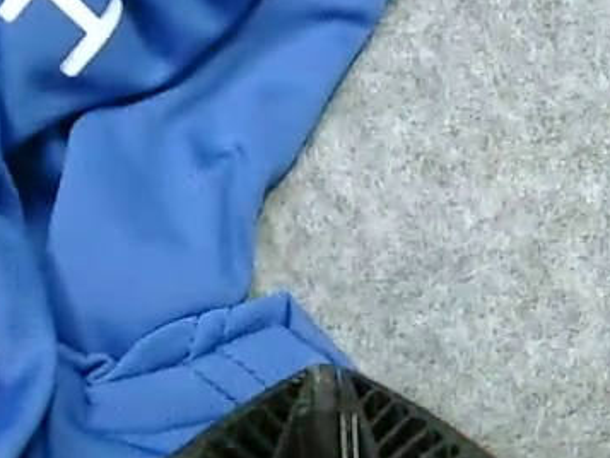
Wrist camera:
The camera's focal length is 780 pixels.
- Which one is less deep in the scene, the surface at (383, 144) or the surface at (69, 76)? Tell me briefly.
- the surface at (69, 76)
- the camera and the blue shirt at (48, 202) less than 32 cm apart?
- yep
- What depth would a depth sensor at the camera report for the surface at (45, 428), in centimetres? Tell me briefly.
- About 14 cm.
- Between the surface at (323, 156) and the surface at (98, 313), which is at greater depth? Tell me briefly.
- The surface at (323, 156) is the farther one.
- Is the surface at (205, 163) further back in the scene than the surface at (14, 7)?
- yep
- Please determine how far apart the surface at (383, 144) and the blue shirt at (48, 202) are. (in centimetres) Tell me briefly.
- About 7 cm apart.
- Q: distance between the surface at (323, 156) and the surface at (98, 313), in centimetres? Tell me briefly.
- I'd say 6 cm.
